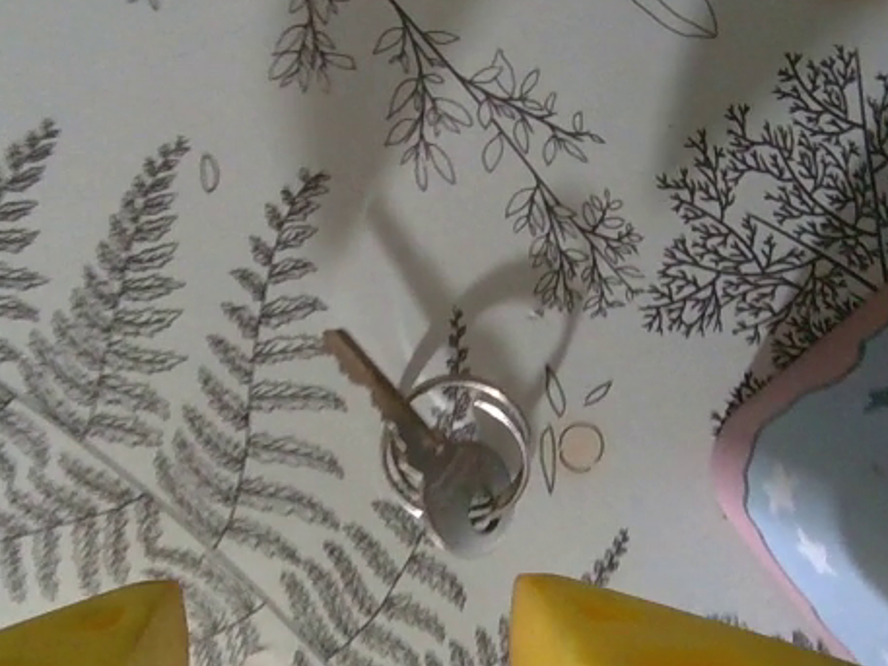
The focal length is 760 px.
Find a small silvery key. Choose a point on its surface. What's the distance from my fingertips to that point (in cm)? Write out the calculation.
Where the fingertips would meet: pixel (349, 612), depth ~ 9.3 cm
Small silvery key: pixel (453, 480), depth ~ 11.4 cm
Ahead = object depth - fingertip depth = 11.4 - 9.3 = 2.1 cm
Right of the fingertips ~ 1.6 cm
Down from the fingertips ~ -1.2 cm
Distance = sqrt(ahead**2 + right**2 + down**2) = sqrt(2.1**2 + 1.6**2 + (-1.2)**2) = 2.9 cm
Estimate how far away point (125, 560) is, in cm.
11.1
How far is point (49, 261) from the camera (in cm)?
10.6
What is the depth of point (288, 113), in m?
0.107
